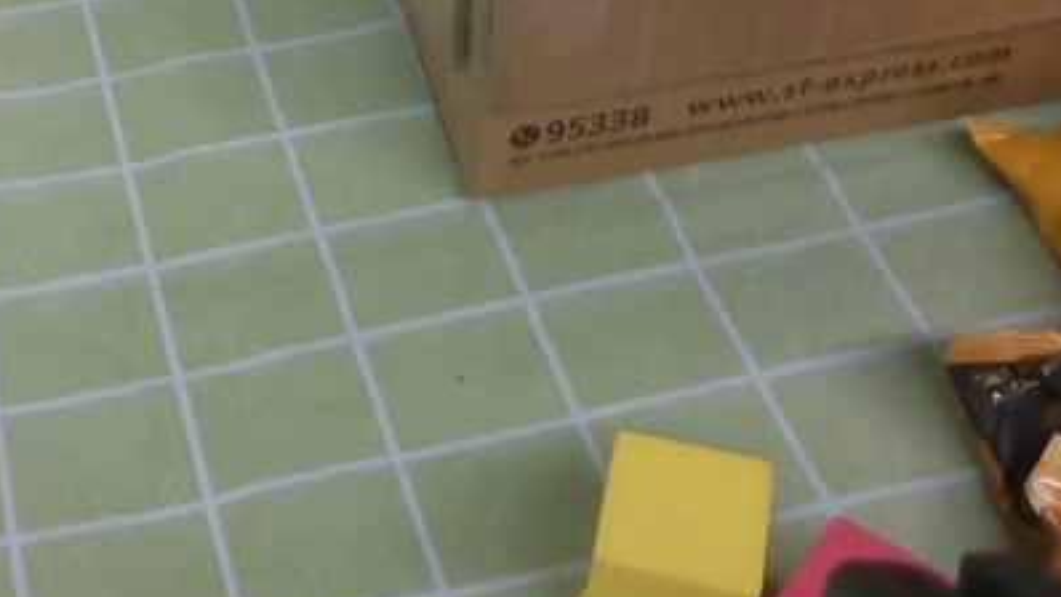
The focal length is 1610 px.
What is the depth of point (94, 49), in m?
0.540
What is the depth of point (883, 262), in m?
0.467
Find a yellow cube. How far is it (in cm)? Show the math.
Position in the image: (683, 521)
Endpoints: (599, 533), (764, 573)
Apparent span = sqrt((764 - 599)^2 + (573 - 533)^2) = 170 px
True span: about 3.7 cm
Depth = focal length * true span / apparent span = 1610 * 3.7 / 170 = 35.0 cm
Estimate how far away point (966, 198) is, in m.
0.482
